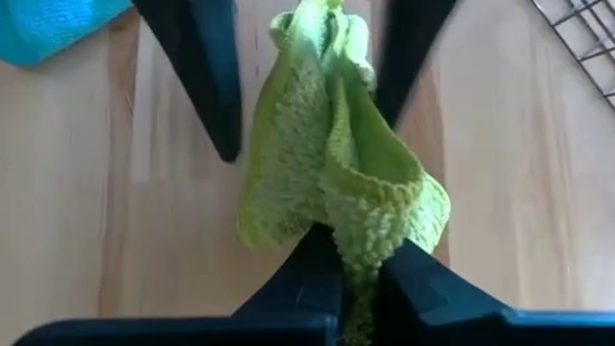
Please report the distance between the lens and the point at (x=184, y=197). In centimeters, please. No need to be exact.
22 cm
Looking at this photo, would you say the point at (x=396, y=270) is nearer to the camera than the point at (x=502, y=78)?
Yep
Say how far the point at (x=396, y=270) is from the point at (x=453, y=45). In centimeters, please. No need to be exact.
22 cm
How far is the point at (x=12, y=314) from me, looking through this camera (centimeters)? No need to be exact.
20 cm
How far away from the viewer does the point at (x=453, y=45) sit (centimeters)? No need to be exact.
26 cm
Is it the case that the point at (x=76, y=141) lies farther from the camera than the point at (x=474, y=218)?
Nope
Not the pixel distance, the real one: how far is the point at (x=502, y=78) from the point at (x=474, y=218) (centimeters)? No need to be exact.
9 cm
